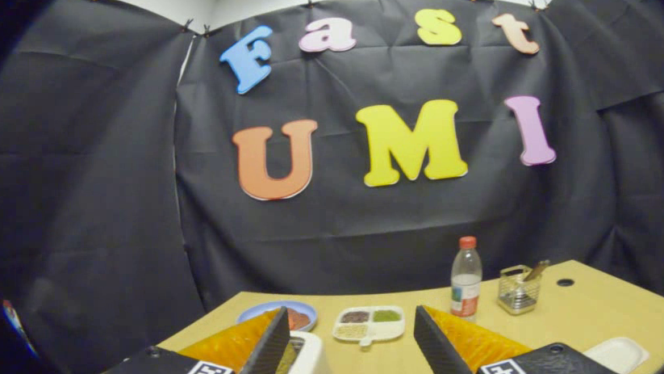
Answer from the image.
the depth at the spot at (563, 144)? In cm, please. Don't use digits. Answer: Seventy-one centimetres
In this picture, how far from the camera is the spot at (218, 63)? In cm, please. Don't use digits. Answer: Ninety-six centimetres
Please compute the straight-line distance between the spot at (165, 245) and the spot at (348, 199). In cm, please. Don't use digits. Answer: Seventy centimetres
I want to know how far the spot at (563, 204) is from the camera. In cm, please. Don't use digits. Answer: Seventy centimetres
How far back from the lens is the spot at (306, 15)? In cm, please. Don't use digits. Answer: Ninety-three centimetres
